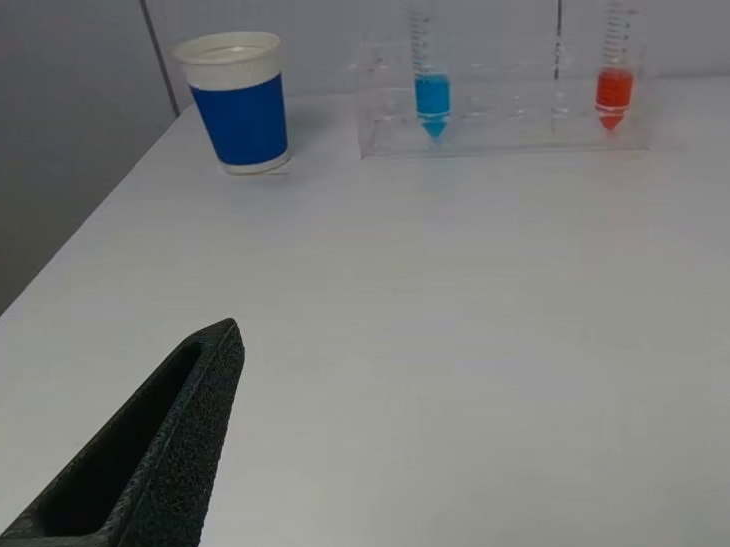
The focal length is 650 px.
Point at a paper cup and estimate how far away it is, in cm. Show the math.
Pixel: (230, 61)
Edges: (198, 106), (283, 99)
Apparent size = √((283 − 198)² + (106 − 99)²) = 85 px
Real size ≈ 6.5 cm
Distance = focal length × real size / apparent size = 650 × 6.5 / 85 = 49.7 cm
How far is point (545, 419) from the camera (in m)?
0.306
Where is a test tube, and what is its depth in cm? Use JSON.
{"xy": [430, 73], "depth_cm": 52.6}
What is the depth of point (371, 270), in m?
0.411
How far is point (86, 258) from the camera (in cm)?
44.1
